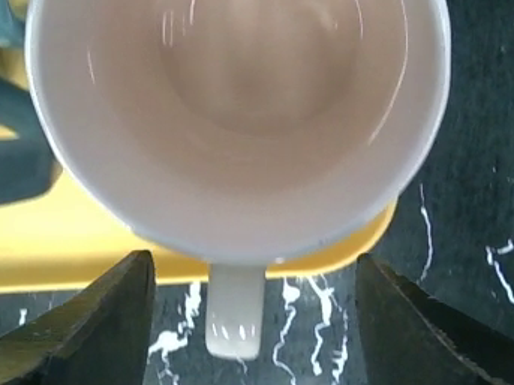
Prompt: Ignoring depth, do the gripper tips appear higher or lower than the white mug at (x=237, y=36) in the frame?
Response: lower

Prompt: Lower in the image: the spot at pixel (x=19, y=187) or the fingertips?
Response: the fingertips

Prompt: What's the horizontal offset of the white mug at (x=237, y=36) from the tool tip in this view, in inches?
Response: left: 0.2 inches

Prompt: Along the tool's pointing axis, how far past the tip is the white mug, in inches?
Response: 3.4 inches

